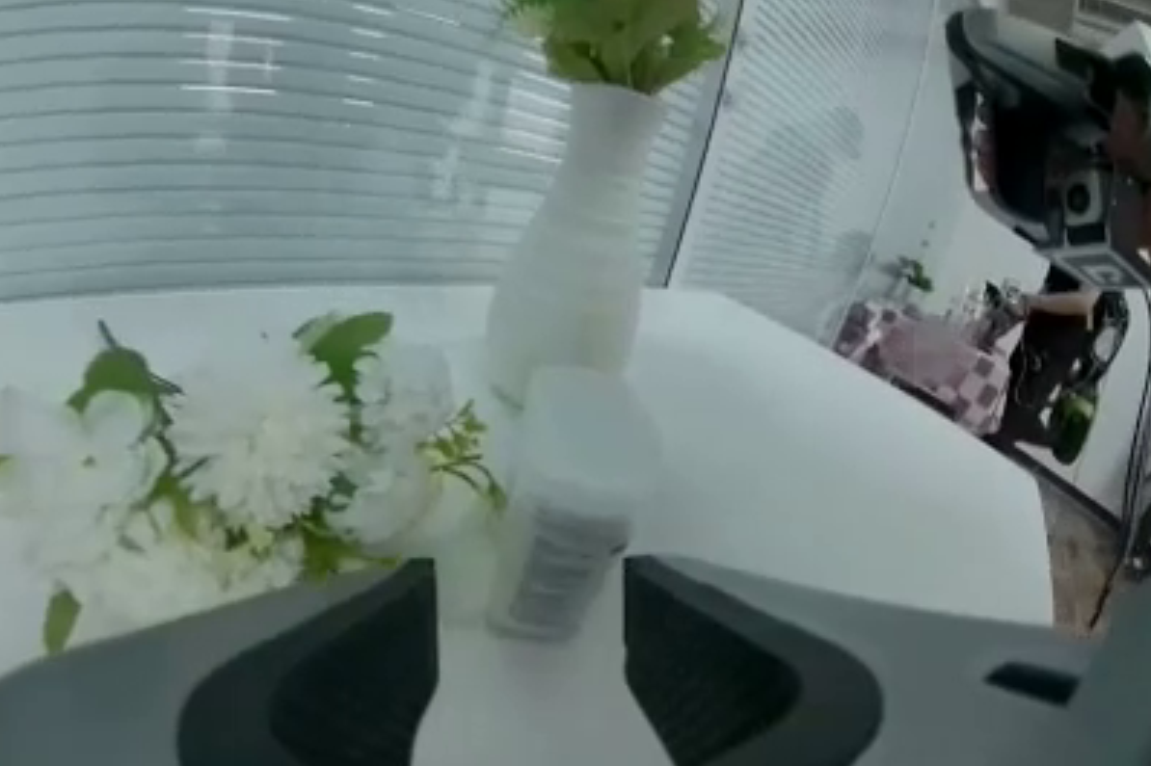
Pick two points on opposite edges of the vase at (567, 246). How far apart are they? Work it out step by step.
Real span ≈ 7.6 cm
Edge pixels: (520, 237), (642, 262)
Span in pixels = √((642 - 520)² + (262 - 237)²) = 125 px
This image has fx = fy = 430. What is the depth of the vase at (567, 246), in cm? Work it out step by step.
Depth = focal length · real span / span in pixels = 430 · 7.6 / 125 = 26.1 cm
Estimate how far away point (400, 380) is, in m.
0.154
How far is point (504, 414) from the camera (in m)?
0.300
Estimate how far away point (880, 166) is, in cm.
113.4
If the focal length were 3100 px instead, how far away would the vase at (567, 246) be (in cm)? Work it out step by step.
Depth = focal length · real span / span in pixels = 3100 · 7.6 / 125 = 188.5 cm
